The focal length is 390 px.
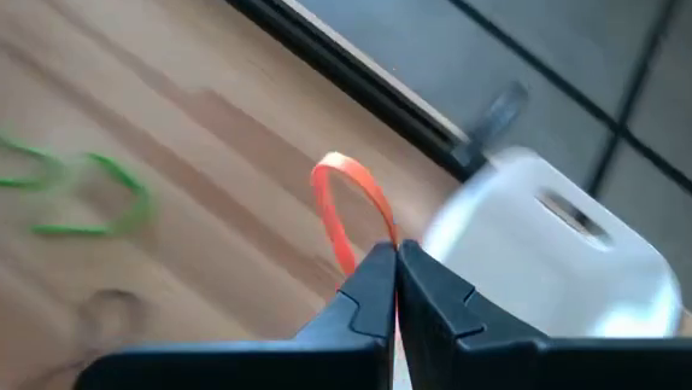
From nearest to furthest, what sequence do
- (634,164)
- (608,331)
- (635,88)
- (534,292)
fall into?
1. (608,331)
2. (534,292)
3. (634,164)
4. (635,88)

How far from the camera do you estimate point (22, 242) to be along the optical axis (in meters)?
0.231

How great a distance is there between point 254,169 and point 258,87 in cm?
6.8

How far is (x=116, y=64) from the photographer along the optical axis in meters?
0.279

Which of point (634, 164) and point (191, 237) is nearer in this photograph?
point (191, 237)

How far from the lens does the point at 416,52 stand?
1.480 metres

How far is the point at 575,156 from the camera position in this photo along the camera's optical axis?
4.978 feet

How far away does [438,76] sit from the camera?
1.466 metres

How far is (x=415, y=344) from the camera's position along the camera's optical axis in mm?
80

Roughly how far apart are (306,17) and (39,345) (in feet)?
0.920

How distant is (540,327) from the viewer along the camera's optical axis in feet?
0.942

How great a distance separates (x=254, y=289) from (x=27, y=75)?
205 mm

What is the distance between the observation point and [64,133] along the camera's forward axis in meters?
0.256

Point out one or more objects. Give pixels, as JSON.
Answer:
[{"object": "orange rubber band", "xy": [352, 209]}]

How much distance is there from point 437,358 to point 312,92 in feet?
0.889

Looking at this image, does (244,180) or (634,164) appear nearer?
(244,180)

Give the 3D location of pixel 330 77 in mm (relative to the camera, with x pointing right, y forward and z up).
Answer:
(-12, 316, 95)

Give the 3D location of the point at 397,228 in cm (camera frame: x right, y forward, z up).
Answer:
(3.9, 29.1, -2.5)
